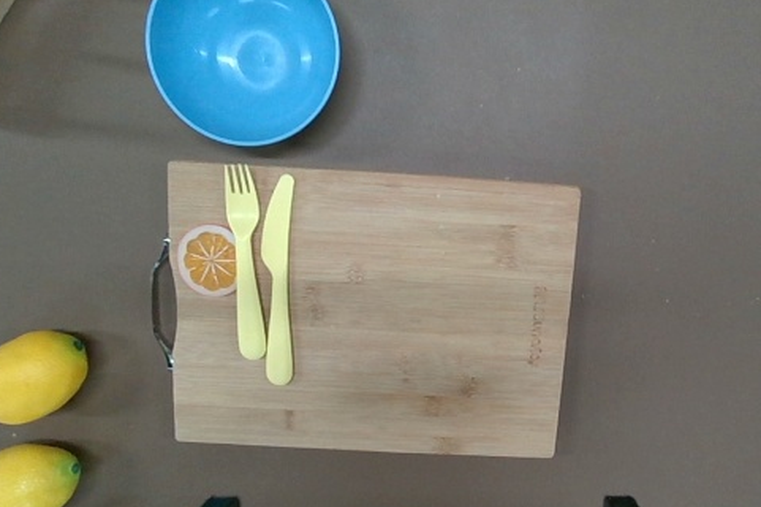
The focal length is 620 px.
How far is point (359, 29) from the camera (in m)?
0.48
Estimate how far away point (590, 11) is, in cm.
48.4
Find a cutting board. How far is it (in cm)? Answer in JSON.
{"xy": [431, 282], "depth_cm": 50.5}
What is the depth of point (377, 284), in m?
0.50
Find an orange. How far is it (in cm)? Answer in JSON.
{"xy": [206, 254], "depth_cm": 48.8}
